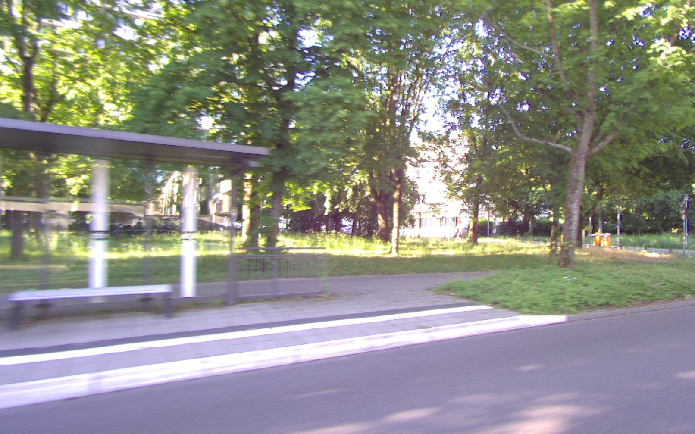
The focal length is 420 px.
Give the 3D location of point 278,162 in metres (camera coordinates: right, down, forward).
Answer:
(-1.75, -1.33, 10.93)

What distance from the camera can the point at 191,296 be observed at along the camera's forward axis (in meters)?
7.88

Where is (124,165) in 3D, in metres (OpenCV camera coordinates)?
(-5.27, -1.16, 10.37)

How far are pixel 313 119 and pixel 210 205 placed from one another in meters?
31.4

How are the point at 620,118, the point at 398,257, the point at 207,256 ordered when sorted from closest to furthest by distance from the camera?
the point at 620,118 < the point at 207,256 < the point at 398,257

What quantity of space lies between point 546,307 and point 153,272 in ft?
30.1

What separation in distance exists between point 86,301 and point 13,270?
571 centimetres

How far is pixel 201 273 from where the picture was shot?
1081 centimetres

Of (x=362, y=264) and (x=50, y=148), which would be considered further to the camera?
(x=362, y=264)

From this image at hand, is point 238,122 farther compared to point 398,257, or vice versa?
point 398,257

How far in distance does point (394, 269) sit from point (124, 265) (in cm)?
764

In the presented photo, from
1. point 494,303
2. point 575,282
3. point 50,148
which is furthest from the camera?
point 575,282

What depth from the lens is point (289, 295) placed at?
8226 mm

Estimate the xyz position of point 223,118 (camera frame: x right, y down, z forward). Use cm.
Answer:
(-303, -232, 1064)

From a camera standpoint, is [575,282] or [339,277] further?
[339,277]

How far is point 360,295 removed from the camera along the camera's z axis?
8.20m

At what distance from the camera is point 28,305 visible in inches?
274

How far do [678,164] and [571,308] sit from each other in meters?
18.4

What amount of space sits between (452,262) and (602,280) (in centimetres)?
651

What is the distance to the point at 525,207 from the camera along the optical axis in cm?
4793

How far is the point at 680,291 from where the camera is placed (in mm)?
9548

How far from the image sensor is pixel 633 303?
8356 mm

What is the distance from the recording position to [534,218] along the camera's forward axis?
175 ft
